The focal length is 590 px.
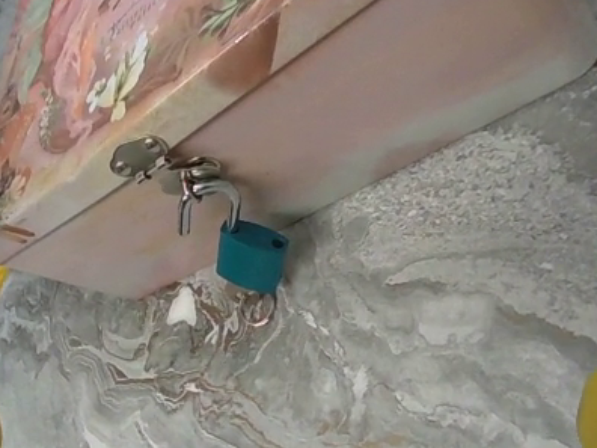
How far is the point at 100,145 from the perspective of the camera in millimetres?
178

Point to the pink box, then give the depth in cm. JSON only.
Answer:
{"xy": [401, 74], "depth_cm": 16.1}

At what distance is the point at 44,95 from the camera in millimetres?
231

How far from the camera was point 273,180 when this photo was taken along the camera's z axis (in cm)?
20.4

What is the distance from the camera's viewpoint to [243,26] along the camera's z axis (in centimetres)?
14.3

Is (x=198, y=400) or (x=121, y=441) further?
(x=121, y=441)

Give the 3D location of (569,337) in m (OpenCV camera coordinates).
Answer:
(0.069, 0.028, 0.153)

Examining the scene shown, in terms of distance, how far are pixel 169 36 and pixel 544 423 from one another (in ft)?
0.48

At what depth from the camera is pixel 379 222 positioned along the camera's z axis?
20.6 cm

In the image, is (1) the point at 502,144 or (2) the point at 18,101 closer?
(1) the point at 502,144

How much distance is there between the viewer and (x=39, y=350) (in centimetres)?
34.9

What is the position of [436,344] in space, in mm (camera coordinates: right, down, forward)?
(41, 35, 178)

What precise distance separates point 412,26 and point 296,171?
2.76 inches

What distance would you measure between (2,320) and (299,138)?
0.31 m

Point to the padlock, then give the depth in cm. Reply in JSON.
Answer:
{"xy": [252, 255], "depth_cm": 20.6}

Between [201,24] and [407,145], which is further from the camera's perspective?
[407,145]

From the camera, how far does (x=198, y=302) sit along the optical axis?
26.1 cm

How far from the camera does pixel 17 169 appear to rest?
8.82 inches

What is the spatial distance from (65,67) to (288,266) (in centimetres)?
11.8
